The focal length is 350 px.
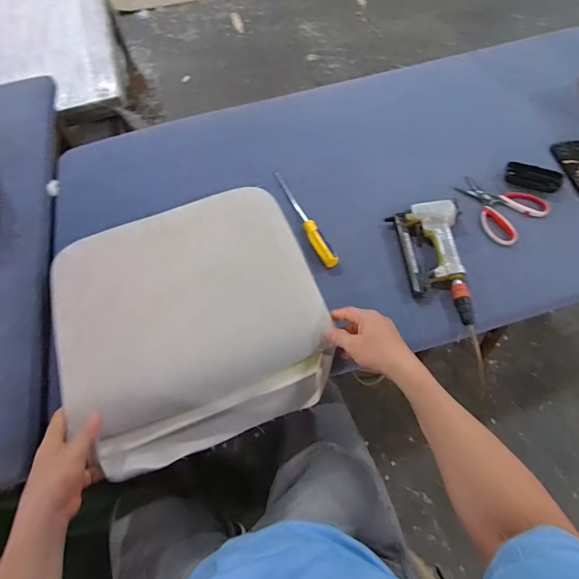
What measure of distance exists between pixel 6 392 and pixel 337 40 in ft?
9.042

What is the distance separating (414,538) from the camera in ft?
3.555

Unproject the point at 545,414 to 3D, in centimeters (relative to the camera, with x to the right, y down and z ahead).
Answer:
(87.1, 42.5, 120.7)

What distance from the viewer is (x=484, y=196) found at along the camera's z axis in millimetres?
746

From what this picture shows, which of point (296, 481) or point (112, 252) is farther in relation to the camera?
point (112, 252)

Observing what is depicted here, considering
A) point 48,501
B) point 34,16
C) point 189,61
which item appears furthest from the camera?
point 189,61

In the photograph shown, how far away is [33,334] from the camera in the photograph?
2.078ft

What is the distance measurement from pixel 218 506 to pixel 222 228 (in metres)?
0.846

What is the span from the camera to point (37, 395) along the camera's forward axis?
0.578 meters

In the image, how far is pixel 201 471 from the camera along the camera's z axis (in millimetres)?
1114

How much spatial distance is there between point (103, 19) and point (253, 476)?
6.016 feet

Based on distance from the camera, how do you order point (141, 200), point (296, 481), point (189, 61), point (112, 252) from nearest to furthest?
point (296, 481), point (112, 252), point (141, 200), point (189, 61)

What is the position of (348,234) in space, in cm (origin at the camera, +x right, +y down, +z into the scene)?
(12.0, -11.1, 72.1)

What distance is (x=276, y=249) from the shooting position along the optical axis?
2.109 ft

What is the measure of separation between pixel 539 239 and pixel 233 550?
75.8 cm

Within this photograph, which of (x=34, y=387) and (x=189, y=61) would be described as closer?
(x=34, y=387)

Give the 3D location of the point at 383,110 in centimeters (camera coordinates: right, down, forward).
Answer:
(24.7, -46.8, 92.6)

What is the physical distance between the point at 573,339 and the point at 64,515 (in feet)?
4.945

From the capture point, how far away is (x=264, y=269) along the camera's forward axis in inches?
24.95

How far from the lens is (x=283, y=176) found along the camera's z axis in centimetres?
81.4

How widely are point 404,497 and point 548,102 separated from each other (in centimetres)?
117.9

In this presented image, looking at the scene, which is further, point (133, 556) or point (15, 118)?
point (15, 118)

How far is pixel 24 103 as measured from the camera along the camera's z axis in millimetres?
924
